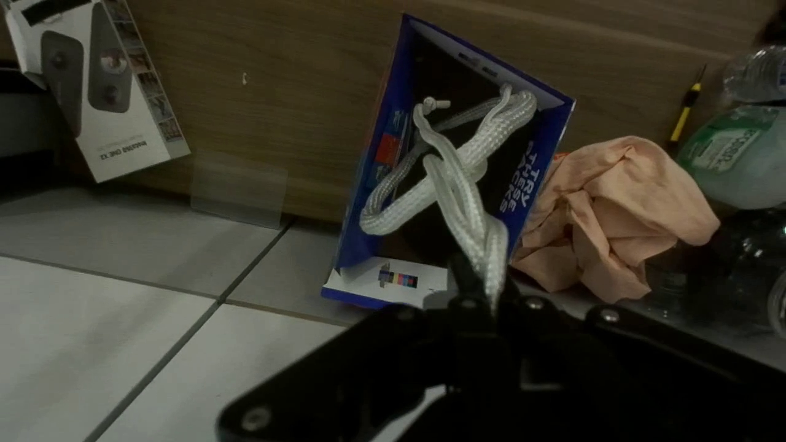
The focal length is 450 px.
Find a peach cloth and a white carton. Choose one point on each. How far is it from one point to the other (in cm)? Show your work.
Peach cloth: pixel (613, 215), depth ≈ 55.7 cm
White carton: pixel (107, 98), depth ≈ 57.0 cm
Offset in the image plane ≈ 65.1 cm
Depth offset = 57.0 - 55.7 = 1.3 cm
Straight-line distance = sqrt(offset in the image plane^2 + depth offset^2) = sqrt(65.1^2 + 1.3^2) = 65.1 cm
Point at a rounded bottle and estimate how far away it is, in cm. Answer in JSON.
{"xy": [730, 152], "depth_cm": 52.9}
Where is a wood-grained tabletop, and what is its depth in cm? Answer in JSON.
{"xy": [263, 55], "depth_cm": 60.7}
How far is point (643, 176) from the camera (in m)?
0.544
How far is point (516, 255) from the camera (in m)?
0.645
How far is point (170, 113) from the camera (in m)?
0.619
